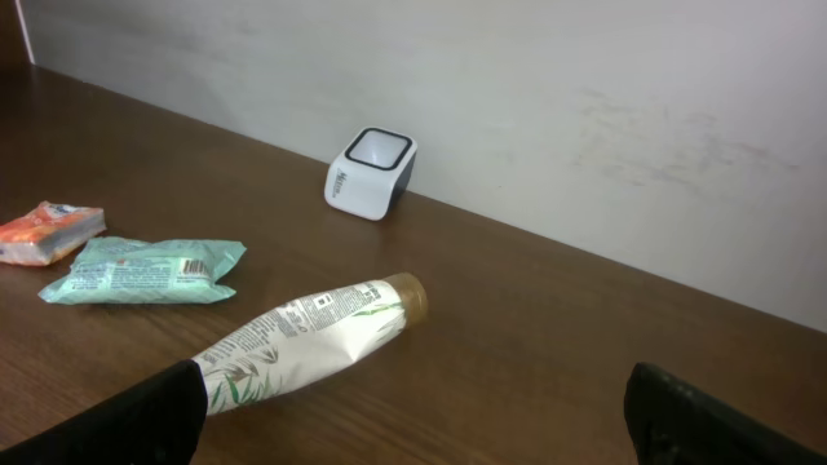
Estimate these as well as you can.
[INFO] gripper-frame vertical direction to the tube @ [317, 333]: Down
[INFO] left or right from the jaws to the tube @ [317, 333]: Left
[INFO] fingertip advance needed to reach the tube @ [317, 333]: 17.0cm
